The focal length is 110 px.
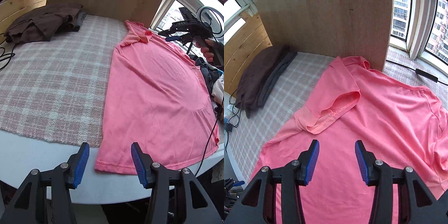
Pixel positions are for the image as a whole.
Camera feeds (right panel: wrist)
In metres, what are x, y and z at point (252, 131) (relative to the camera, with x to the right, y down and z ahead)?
(-0.307, 0.067, 0.295)

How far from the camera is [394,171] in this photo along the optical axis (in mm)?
69

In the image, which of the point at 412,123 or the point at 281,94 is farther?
the point at 281,94

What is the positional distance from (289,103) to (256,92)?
0.144 metres

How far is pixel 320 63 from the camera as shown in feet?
1.013

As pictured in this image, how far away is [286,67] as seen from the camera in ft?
1.131

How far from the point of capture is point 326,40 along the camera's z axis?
0.255m

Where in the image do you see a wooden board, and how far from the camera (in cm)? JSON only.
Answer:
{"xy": [336, 27], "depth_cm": 20.1}

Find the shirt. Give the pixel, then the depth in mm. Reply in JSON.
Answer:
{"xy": [379, 124], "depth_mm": 208}

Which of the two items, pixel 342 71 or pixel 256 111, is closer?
pixel 342 71

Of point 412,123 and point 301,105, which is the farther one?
point 301,105

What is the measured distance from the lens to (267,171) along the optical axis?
62 millimetres

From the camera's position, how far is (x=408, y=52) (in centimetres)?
24.9

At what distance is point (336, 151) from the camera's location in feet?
0.689

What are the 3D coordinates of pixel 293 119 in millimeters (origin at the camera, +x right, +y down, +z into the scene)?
(-111, 20, 261)

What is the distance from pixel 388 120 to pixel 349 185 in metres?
0.161

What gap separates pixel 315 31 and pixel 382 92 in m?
0.252

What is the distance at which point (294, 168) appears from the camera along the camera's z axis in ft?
0.231

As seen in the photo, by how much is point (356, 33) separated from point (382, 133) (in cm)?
23.4
